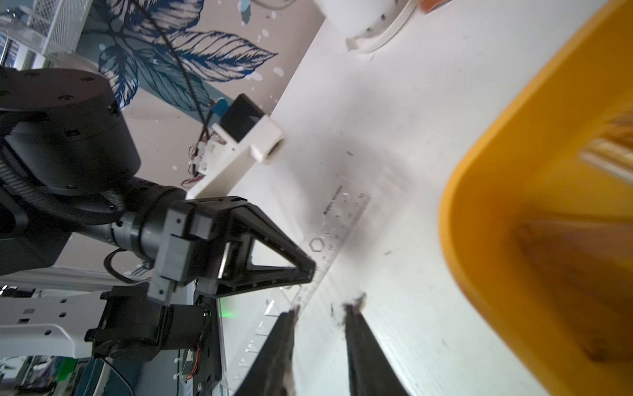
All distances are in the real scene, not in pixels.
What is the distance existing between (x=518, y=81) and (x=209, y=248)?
252 mm

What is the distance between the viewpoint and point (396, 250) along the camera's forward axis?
0.639 ft

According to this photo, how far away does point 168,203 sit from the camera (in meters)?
0.161

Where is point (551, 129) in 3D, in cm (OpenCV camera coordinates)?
(12.9, -3.4, 12.2)

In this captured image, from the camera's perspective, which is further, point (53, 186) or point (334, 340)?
point (334, 340)

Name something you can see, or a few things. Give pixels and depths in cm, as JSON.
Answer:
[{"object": "ruler", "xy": [337, 226], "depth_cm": 25.2}]

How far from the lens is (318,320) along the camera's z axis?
229 mm

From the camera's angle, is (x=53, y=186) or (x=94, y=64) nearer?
(x=53, y=186)

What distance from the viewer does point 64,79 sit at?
0.123 meters

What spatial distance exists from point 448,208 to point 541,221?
0.216 feet

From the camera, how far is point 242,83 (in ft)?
1.670

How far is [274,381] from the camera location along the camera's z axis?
0.071 m

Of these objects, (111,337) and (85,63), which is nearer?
(111,337)

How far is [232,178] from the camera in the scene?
0.171 m

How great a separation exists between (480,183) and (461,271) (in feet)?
0.162

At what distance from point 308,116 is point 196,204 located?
0.287m

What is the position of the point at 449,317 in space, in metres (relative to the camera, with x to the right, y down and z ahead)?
(0.091, 0.078, 0.152)

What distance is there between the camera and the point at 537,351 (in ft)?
0.262
